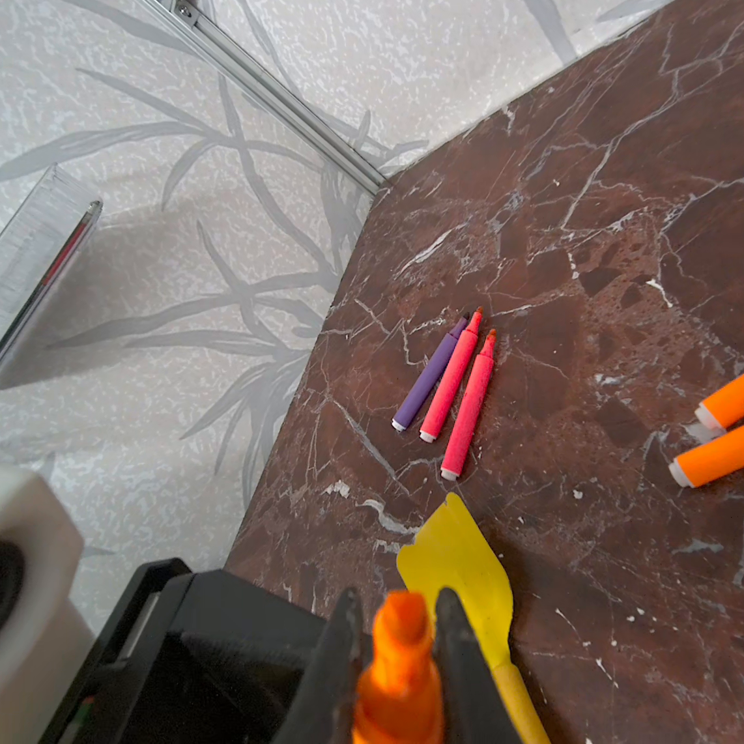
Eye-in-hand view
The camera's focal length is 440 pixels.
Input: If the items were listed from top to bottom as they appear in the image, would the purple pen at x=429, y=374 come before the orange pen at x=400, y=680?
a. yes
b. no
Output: a. yes
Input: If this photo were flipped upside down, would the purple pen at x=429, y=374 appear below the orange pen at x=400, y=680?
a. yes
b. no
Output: a. yes
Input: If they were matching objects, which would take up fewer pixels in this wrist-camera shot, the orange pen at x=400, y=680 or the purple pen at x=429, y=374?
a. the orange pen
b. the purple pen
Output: b. the purple pen
